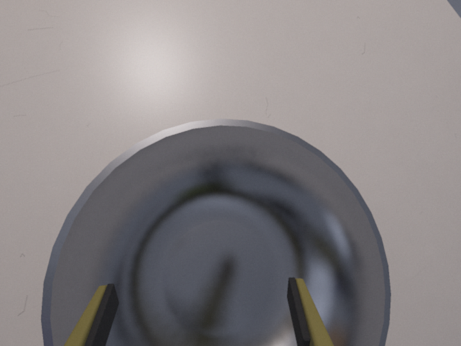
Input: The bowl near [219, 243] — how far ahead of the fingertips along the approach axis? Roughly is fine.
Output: Around 4 centimetres.
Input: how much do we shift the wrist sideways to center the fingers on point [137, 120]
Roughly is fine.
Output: Left by 4 centimetres.
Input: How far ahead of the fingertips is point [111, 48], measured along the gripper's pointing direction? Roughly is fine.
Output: Around 10 centimetres.
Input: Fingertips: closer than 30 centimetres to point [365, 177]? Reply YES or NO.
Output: YES.
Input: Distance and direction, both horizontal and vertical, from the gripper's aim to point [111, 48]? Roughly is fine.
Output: Left by 5 centimetres, up by 7 centimetres.
